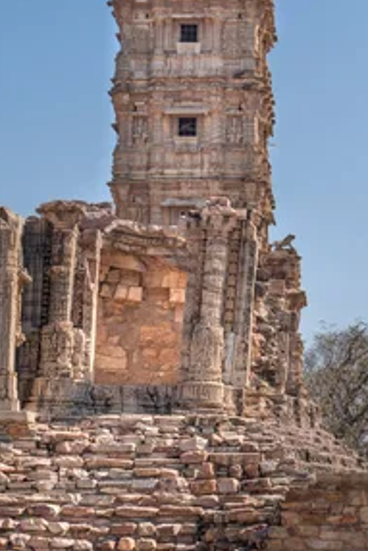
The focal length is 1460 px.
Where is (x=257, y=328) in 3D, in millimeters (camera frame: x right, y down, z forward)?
(1016, 733, 20337)

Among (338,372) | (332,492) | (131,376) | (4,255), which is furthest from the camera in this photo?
(338,372)

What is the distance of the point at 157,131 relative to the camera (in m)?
41.3

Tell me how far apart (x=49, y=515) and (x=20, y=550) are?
0.44 metres

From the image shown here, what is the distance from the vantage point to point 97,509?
45.3 feet

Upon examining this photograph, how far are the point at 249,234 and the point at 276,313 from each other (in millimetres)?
3256

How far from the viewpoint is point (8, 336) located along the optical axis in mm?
15761

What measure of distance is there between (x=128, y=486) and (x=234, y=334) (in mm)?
4495

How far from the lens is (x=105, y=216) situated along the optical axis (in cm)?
1932

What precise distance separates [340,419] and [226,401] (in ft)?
76.6

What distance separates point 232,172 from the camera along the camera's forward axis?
40795 mm

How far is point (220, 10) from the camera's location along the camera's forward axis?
1652 inches

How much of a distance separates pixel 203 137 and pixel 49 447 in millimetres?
26906

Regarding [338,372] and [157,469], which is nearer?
[157,469]

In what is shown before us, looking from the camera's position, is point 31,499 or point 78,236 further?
point 78,236

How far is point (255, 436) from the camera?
15239mm

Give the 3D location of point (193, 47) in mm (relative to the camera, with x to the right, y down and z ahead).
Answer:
(266, -6606, 41993)

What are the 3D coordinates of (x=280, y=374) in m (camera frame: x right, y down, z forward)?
(1.37, 1.41, 20.89)

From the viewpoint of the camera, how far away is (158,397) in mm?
16708

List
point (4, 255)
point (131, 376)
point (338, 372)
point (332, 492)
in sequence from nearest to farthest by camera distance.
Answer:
point (332, 492) → point (4, 255) → point (131, 376) → point (338, 372)

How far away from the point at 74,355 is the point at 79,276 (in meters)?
1.37

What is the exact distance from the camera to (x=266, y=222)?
41.3 meters

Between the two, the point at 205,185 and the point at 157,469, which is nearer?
the point at 157,469
